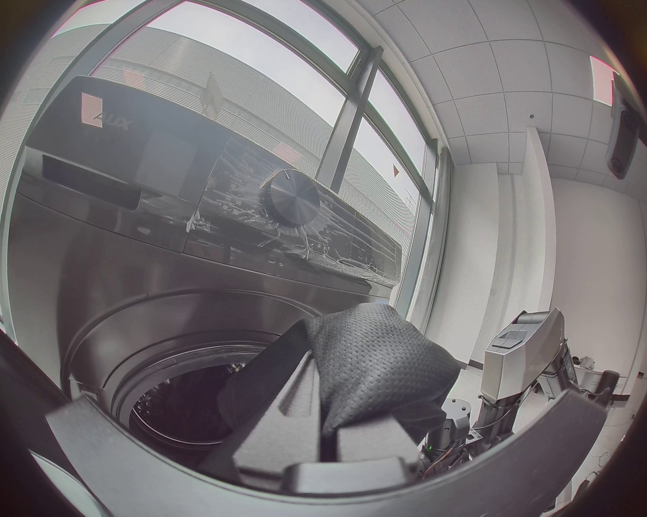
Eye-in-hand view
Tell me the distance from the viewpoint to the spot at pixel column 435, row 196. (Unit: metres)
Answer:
~1.975m
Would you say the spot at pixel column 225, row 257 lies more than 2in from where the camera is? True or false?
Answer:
true
